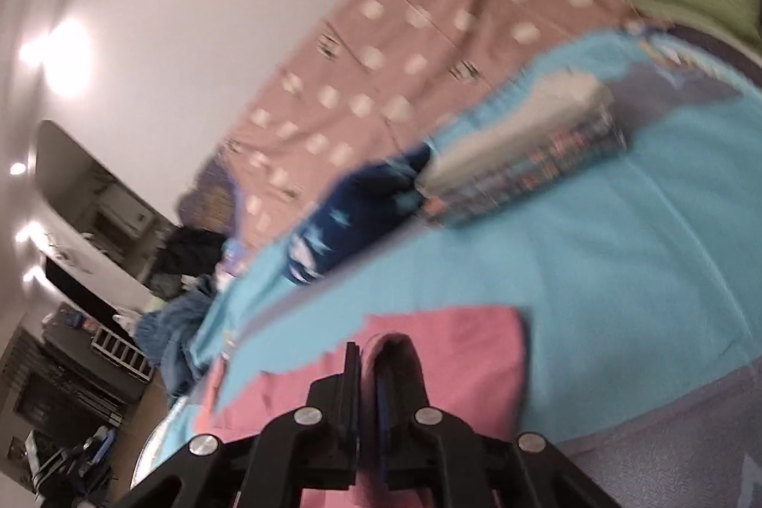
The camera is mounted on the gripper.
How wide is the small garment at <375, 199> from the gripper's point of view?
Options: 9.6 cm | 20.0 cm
9.6 cm
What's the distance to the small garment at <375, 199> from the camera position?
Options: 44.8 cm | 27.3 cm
44.8 cm
